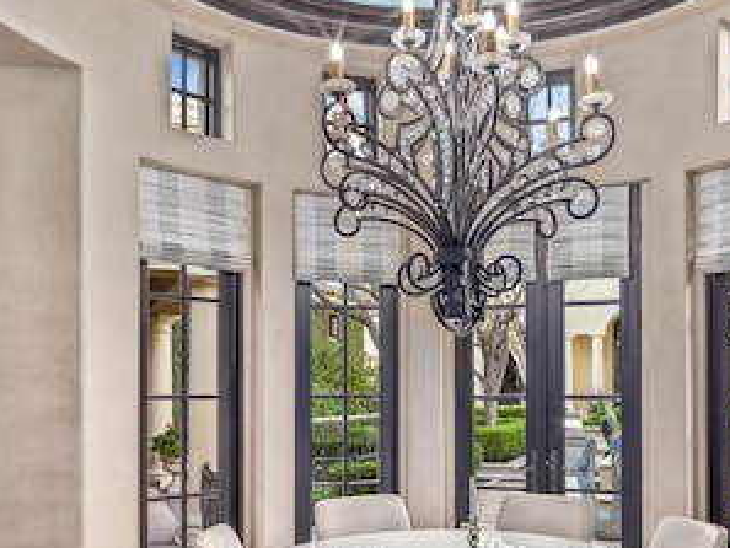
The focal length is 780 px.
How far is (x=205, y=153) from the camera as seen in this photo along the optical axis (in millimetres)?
4550

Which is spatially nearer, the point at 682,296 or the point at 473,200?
the point at 473,200

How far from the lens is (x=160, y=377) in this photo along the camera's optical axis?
437 centimetres

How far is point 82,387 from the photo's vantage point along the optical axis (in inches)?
152

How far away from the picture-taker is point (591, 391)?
4.63m

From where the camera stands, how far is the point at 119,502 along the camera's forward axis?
3998 mm

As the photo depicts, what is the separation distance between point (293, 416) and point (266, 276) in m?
0.86

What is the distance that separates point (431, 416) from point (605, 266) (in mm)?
1418

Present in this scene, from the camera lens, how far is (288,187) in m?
4.81

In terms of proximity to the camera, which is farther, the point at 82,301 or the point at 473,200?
the point at 82,301

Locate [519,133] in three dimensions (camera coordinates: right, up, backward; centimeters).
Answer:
(57, 50, -288)

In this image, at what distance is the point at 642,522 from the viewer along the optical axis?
4307 mm

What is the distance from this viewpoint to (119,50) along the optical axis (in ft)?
13.9

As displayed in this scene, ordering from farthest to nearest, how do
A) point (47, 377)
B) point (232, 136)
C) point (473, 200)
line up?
1. point (232, 136)
2. point (47, 377)
3. point (473, 200)

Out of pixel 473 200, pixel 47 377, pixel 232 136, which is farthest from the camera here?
pixel 232 136

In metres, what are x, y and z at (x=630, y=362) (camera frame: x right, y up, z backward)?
(1.56, -0.52, -4.47)

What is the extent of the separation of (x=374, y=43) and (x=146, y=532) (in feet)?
10.6

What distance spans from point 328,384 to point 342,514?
1329 millimetres

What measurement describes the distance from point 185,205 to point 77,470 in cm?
154

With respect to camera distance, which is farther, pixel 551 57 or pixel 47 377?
pixel 551 57

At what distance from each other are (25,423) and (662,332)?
3.40 metres

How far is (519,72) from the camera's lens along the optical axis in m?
2.85

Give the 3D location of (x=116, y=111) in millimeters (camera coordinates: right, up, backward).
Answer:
(-1253, 804, -4176)
